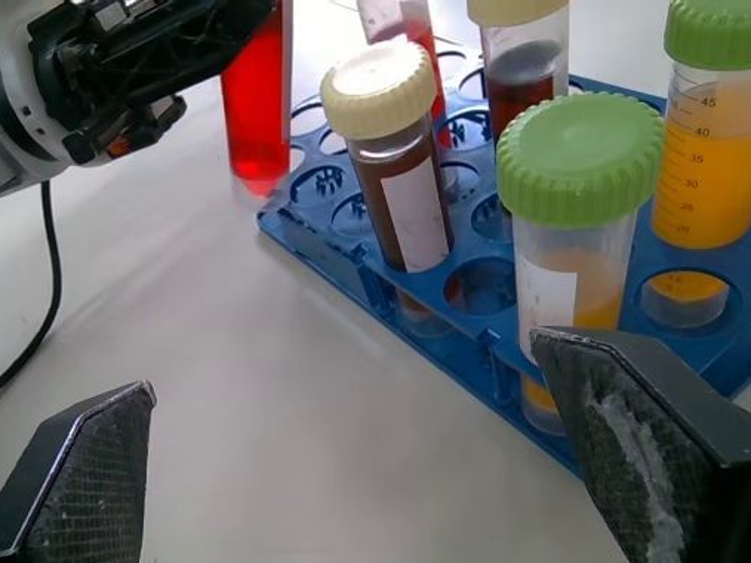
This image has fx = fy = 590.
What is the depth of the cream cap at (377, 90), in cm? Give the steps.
Physical span ≈ 3.4 cm
Opposite edges: (325, 112), (432, 69)
Span in pixels = √((432 − 325)² + (112 − 69)²) = 115 px
Depth = focal length × physical span / span in pixels = 590 × 3.4 / 115 = 17.4 cm
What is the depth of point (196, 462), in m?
0.255
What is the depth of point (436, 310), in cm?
20.9
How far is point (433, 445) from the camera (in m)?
0.229
